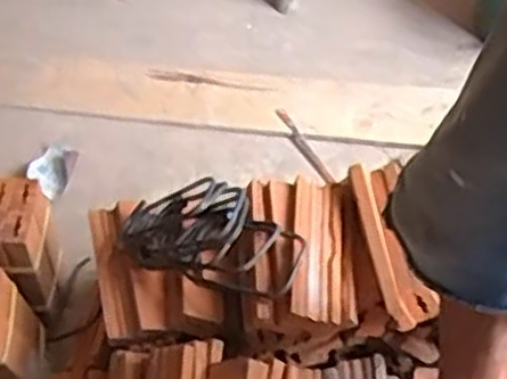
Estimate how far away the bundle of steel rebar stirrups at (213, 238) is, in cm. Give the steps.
Opposite edges: (127, 217), (299, 269)
Physical size ~ 24.6 cm
Size in pixels = sqrt((299 - 127)**2 + (269 - 217)**2) = 180 px
Focal length ~ 850 px
Distance from the camera = focal length * physical size / size in pixels = 850 * 24.6 / 180 = 116.2 cm
